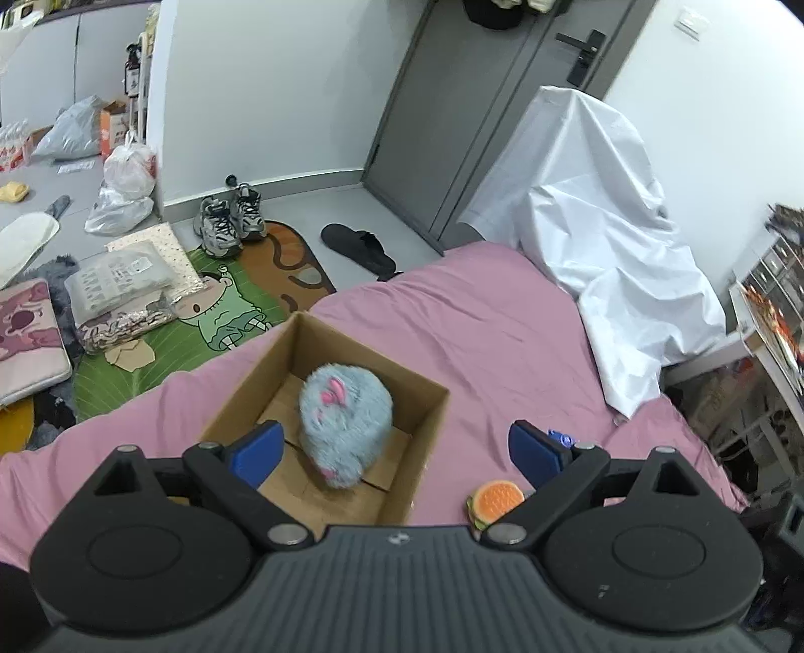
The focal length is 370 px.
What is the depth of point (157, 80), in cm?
73.5
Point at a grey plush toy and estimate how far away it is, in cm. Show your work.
Position in the image: (344, 404)
Edge pixels: (345, 366), (345, 487)
Size in the image = 487 − 366 = 121 px
Physical size ≈ 10.1 cm
Depth = focal length × physical size / size in the image = 370 × 10.1 / 121 = 30.9 cm
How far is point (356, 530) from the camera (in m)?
0.060
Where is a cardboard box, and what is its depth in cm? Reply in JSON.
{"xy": [308, 343], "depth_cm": 33.1}
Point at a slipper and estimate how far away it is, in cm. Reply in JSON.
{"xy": [358, 245], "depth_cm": 119.2}
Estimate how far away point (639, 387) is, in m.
0.510
